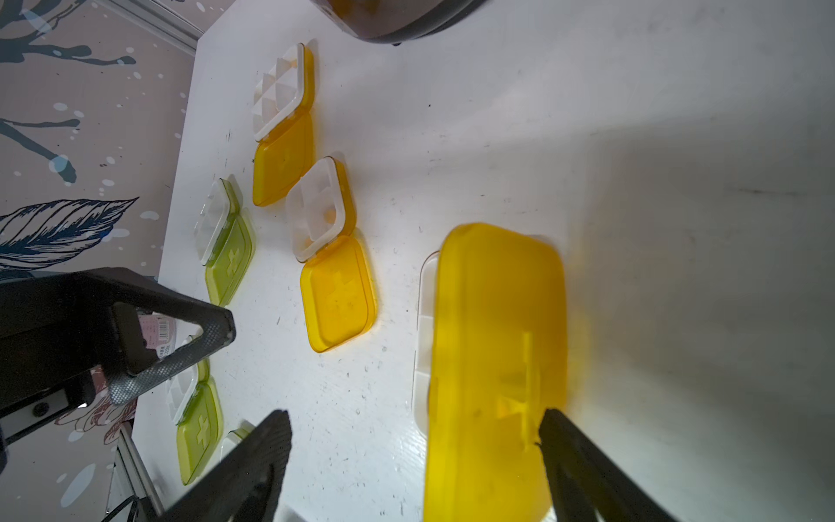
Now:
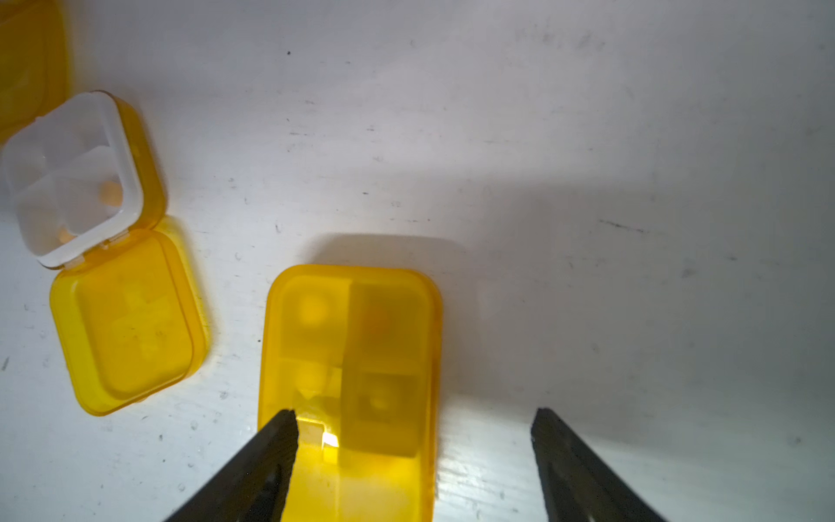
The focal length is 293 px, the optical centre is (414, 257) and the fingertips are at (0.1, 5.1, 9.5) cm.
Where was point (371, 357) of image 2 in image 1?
[482, 311]
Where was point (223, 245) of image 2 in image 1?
[386, 243]
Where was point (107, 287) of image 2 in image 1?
[325, 274]
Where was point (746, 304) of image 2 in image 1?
out of view
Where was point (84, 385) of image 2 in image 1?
[312, 335]
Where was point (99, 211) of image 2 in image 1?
[324, 226]
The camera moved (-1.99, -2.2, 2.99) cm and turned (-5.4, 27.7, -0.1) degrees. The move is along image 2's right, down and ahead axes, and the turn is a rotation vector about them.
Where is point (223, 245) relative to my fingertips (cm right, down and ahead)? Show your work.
In image 1: (386, 243)
Lens distortion: small
With the camera's turn undone = (386, 243) rotated by (5.4, -27.7, 0.1) degrees = (221, 209)
Shift in y = 209 − 245 = -36 px
Pixels from centre = 209 − 257 = -48 px
Depth = (focal length × move down − pixels from centre × move ahead) / shift = (293 × (-2.2) − (-48) × 2.99) / (-36) = (-644.6 − (-143.52)) / (-36) = -501.08 / (-36) = 13.9 cm
Right of the camera = (x − centre x) × depth / focal length = (223 − 414) × 13.9 / 293 = -9.1 cm
Down from the camera = (y − centre y) × depth / focal length = (245 − 257) × 13.9 / 293 = -0.6 cm
From the fingertips = (right, down, depth) − fingertips = (-9.1, -0.6, 13.9) − (0.1, 5.1, 9.5) = (-9.2, -5.7, 4.4) cm
Is that point where the fingertips would close? no
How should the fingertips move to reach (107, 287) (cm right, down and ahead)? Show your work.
In image 1: (325, 274)
Lens distortion: small
With the camera's turn undone = (325, 274) rotated by (5.4, -27.7, 0.1) degrees = (125, 246)
Shift in y = 246 − 287 = -41 px
Pixels from centre = 246 − 257 = -11 px
Depth = (focal length × move down − pixels from centre × move ahead) / shift = (293 × (-2.2) − (-11) × 2.99) / (-41) = (-644.6 − (-32.89)) / (-41) = -611.71 / (-41) = 14.9 cm
Right of the camera ≈ -15.7 cm
Down from the camera ≈ 1.4 cm
From the fingertips = (right, down, depth) − fingertips = (-15.7, 1.4, 14.9) − (0.1, 5.1, 9.5) = (-15.8, -3.7, 5.4) cm
Is that point where the fingertips would close? no
